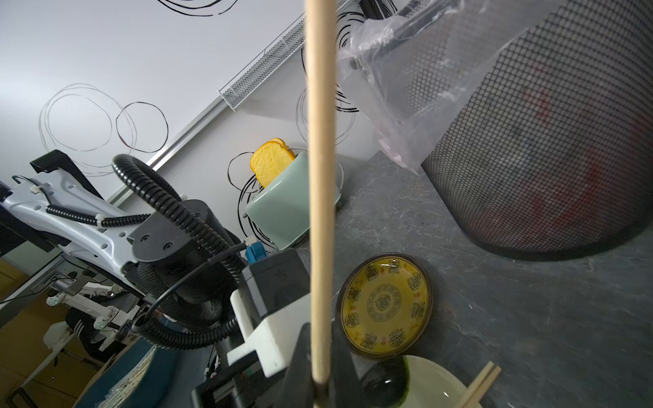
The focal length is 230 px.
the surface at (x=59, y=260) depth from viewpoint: 28.2 inches
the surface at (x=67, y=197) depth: 9.8 inches
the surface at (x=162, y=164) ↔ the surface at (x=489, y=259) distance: 28.8 inches
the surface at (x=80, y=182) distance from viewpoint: 11.8 inches
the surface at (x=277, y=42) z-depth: 23.2 inches
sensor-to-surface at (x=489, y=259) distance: 11.1 inches
